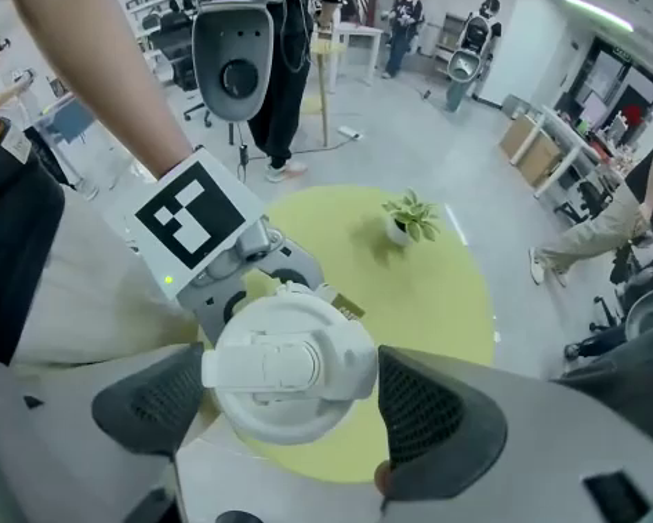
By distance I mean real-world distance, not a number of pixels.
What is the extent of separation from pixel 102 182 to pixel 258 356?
252.7cm

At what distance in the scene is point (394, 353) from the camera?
0.089m

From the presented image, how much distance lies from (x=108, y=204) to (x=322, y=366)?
2.195 metres

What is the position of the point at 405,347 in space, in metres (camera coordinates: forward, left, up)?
(0.309, -0.122, -0.131)

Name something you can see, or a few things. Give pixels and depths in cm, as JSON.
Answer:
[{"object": "lid", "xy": [289, 369], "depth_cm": 10.2}]

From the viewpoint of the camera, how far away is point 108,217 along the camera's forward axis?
112.8 centimetres

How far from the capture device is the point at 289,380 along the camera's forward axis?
101mm

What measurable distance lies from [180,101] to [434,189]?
303.7cm

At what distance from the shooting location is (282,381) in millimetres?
101

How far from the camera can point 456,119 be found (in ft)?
7.054

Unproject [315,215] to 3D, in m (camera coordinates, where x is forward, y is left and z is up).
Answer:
(0.388, 0.020, 0.086)

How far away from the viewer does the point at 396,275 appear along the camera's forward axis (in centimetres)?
35.7

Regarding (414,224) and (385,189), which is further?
(385,189)

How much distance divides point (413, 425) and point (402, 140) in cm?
214.0

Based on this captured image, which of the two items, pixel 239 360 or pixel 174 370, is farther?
pixel 239 360

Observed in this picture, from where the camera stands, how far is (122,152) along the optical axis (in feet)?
4.687

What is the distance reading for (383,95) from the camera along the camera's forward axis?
7.085 ft

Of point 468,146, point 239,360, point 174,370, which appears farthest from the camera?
point 468,146
